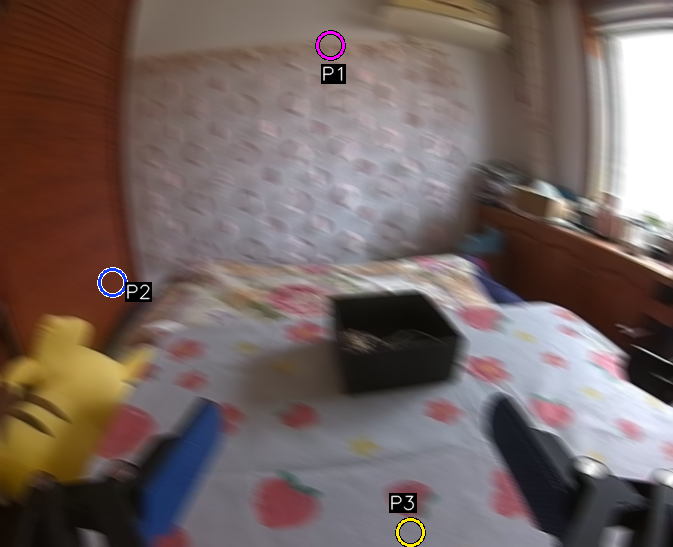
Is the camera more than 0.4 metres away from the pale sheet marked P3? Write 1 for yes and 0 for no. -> 0
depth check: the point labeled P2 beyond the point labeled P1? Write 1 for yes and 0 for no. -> 0
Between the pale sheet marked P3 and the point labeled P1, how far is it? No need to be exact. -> Best guess: 2.4 metres.
